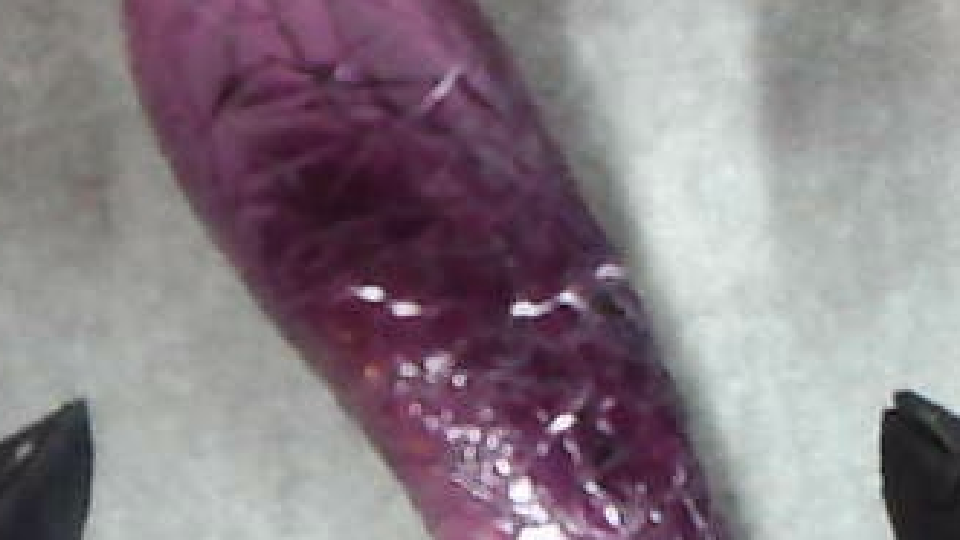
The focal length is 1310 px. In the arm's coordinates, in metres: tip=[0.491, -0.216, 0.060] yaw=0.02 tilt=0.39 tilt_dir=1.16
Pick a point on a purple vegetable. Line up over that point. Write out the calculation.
Purple vegetable: pixel (453, 352)
Spot straight below the gripper: (473, 425)
Error right in the picture ≈ -0.003 m
Error up in the picture ≈ 0.008 m
Picture right, in the arm's axes = (cos(yaw), sin(yaw)) = (cos(0.02), sin(0.02)) = (1.000, 0.020)
Picture up, in the arm's axes = (-sin(yaw), cos(yaw)) = (-0.020, 1.000)
Move = error right * picture right + error up * picture up = -0.003 * (1.000, 0.020) + 0.008 * (-0.020, 1.000) = (-0.003, 0.008) m
New position = tip + move = (0.491, -0.216) + (-0.003, 0.008) = (0.488, -0.208) m
Length of the move = sqrt((-0.003)^2 + 0.008^2) = 0.009 m
Lined up before the move (within 0.02 m)? 0.009 < 0.02, so yes
